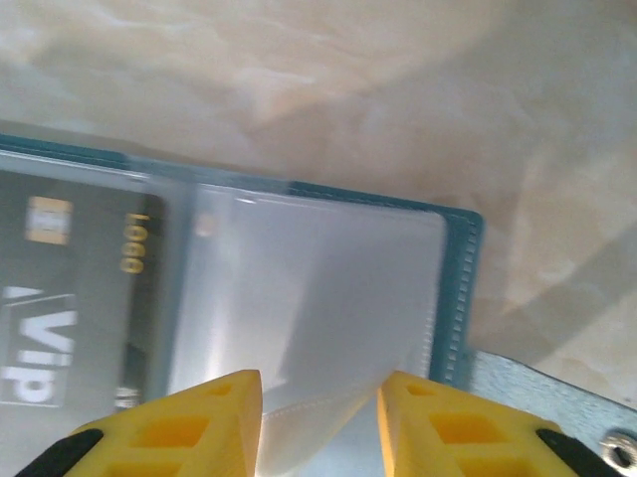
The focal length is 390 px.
The depth of the black credit card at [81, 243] is 10cm.
To line up with the black credit card, the gripper must shift left.
In the gripper's frame, the black credit card sits relative to its pointing line, up or down, at 3cm up.
